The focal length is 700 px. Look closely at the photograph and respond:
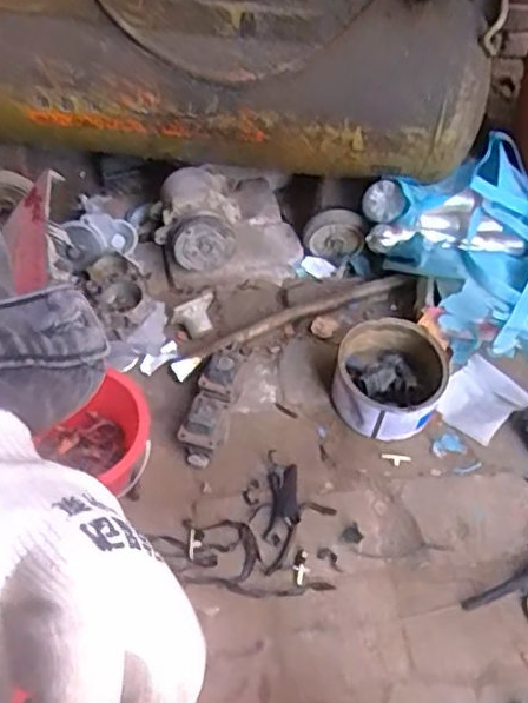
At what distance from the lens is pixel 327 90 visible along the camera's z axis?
38.29 inches

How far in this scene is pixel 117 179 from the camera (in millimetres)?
1247

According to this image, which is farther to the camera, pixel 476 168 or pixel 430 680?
pixel 476 168

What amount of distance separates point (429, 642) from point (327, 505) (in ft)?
0.661

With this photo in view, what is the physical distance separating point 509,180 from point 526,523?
1.861ft

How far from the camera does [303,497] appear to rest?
0.957 metres

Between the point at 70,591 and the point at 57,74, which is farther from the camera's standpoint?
the point at 57,74

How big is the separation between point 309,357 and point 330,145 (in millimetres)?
320

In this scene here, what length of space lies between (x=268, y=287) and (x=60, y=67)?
1.486 ft

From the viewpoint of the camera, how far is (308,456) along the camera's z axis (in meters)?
0.994

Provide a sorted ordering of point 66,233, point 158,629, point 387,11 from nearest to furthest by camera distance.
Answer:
point 158,629, point 387,11, point 66,233

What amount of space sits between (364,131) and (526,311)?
0.364m

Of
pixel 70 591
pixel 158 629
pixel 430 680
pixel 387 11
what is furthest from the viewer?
pixel 387 11

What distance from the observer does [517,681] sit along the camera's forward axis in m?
0.835

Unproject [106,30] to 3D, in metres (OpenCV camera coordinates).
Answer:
(-0.212, -0.434, 0.918)

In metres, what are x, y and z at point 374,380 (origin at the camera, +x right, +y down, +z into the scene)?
(0.154, 0.040, 0.988)

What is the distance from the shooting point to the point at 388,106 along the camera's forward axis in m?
0.982

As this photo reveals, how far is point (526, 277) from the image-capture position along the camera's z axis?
3.728 feet

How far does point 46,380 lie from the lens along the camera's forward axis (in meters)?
0.309

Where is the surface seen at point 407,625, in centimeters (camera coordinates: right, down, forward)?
(17.1, 32.8, 86.1)

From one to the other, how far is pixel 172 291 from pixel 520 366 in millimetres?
560

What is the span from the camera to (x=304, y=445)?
1000 mm

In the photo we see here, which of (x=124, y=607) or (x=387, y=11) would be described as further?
(x=387, y=11)
